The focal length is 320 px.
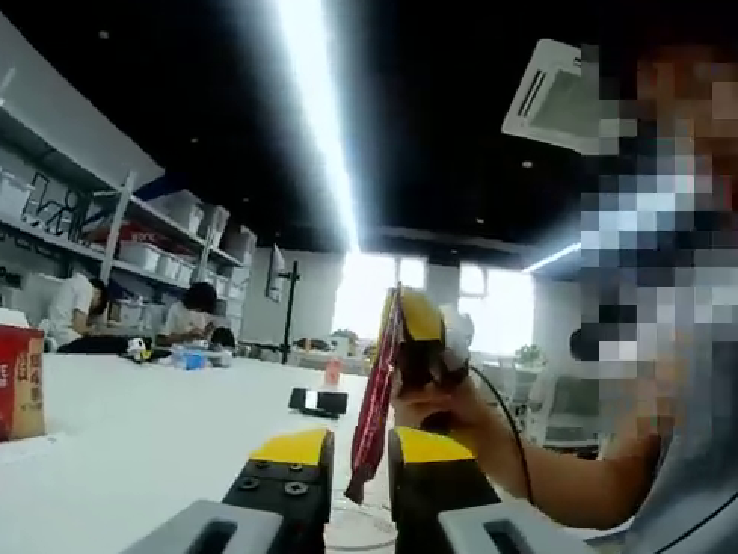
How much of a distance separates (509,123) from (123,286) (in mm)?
3776

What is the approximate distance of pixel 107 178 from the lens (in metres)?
1.713

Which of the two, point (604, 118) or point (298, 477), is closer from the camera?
point (298, 477)

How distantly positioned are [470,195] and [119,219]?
3.416 m

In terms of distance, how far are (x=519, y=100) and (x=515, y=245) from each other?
10.901 feet

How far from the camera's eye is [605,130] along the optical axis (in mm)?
1604

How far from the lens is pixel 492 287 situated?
16.936 ft

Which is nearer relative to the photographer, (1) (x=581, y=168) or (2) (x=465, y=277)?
(1) (x=581, y=168)

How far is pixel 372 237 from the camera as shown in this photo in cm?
517.1

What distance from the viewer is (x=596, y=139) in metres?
1.728

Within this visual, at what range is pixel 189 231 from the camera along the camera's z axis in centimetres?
301.1

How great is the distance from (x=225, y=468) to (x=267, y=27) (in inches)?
86.59

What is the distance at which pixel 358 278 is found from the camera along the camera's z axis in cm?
539.4

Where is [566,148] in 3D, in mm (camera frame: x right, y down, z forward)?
(1690, -1108, 2179)

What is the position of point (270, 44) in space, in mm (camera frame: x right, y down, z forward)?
(-645, -1538, 1614)

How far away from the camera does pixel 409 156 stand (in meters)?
2.803

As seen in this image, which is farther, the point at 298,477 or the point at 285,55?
the point at 285,55
